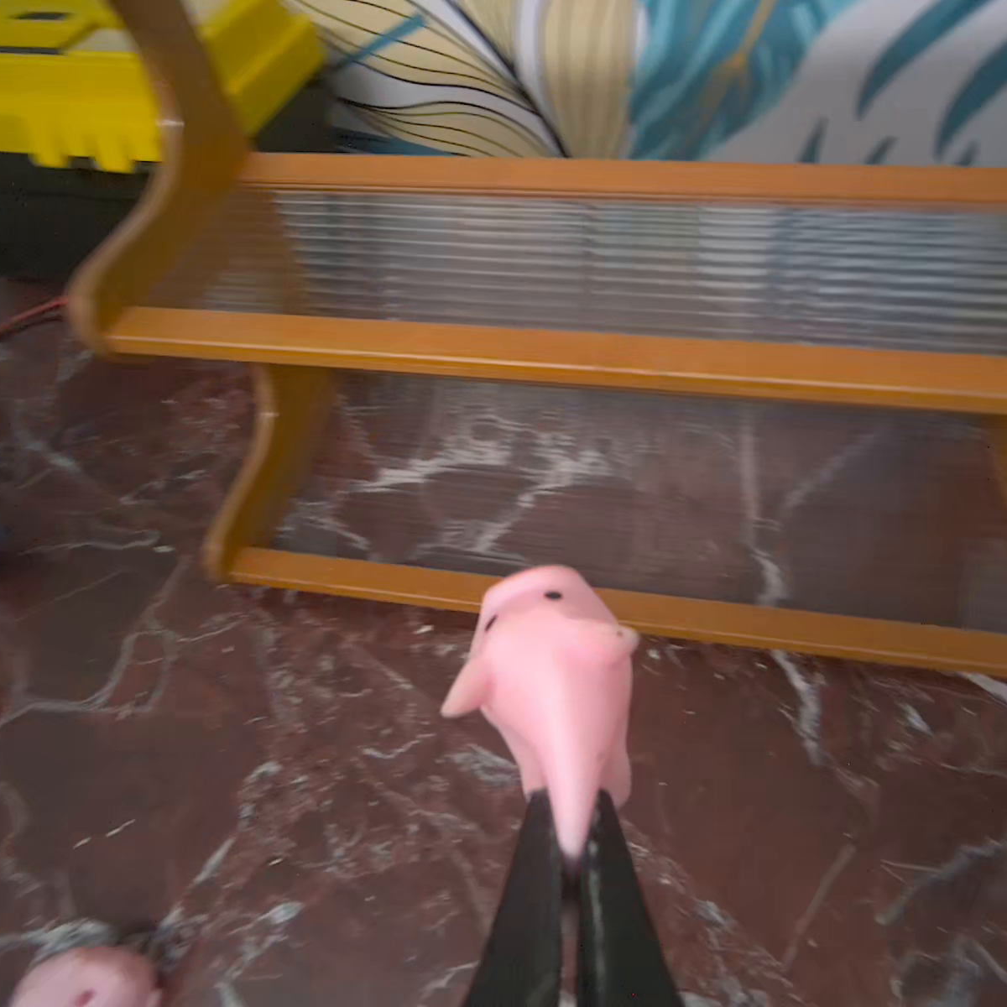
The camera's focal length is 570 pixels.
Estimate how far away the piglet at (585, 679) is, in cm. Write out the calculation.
Actual span ~ 2.6 cm
Edges: (508, 746), (637, 635)
Apparent span = sqrt((637 - 508)**2 + (746 - 635)**2) = 170 px
Distance = focal length * actual span / apparent span = 570 * 2.6 / 170 = 8.7 cm
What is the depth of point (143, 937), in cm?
26.5
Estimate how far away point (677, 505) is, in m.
0.371
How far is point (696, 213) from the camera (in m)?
0.282
